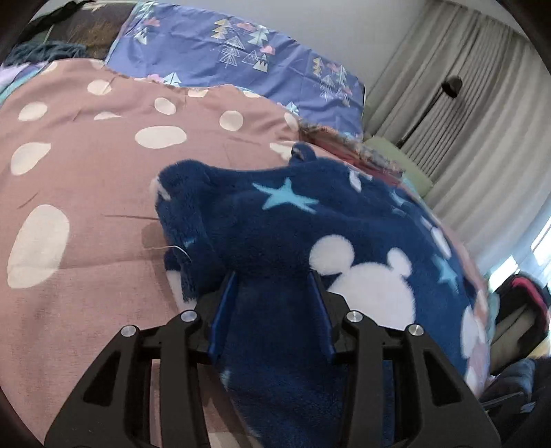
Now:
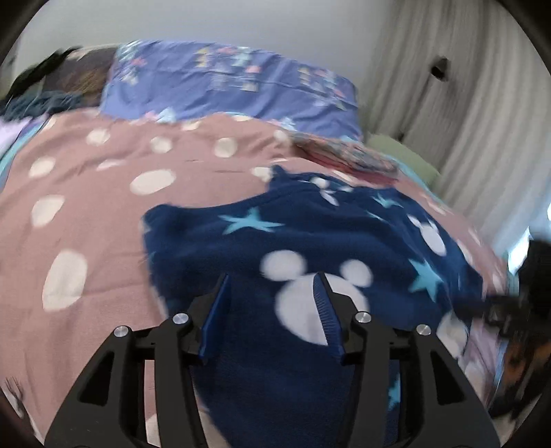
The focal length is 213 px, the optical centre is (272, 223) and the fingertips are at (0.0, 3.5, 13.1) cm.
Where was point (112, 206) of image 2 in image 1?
[108, 160]
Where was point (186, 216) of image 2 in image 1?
[213, 178]
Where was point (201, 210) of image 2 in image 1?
[229, 172]
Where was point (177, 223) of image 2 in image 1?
[203, 185]
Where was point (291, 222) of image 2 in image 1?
[326, 202]
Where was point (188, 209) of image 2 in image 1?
[214, 168]
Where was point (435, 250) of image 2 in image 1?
[443, 252]
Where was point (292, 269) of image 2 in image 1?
[342, 259]
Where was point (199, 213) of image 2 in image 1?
[227, 176]
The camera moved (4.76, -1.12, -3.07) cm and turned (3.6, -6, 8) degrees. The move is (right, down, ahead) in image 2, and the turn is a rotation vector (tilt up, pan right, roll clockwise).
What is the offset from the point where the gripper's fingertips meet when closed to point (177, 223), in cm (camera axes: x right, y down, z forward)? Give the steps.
Same point in image 1: (203, 185)
Lens distortion: too large to triangulate
Estimated depth ~ 16.2 cm
Right of the camera ~ -7.8 cm
Down from the camera ~ 0.0 cm
From the fingertips = (right, down, depth) - fingertips = (-7.8, 0.0, 16.2) - (0.0, 3.5, 13.1) = (-7.8, -3.5, 3.1) cm
Would the fingertips close on that exact spot? no
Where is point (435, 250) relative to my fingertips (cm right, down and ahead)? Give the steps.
Same point in image 1: (443, 252)
Lens distortion: too large to triangulate
Estimated depth ~ 24.0 cm
Right of the camera ~ 23.5 cm
Down from the camera ~ 3.8 cm
From the fingertips = (right, down, depth) - fingertips = (23.5, 3.8, 24.0) - (0.0, 3.5, 13.1) = (23.5, 0.3, 10.9) cm
Would the fingertips close on that exact spot? no
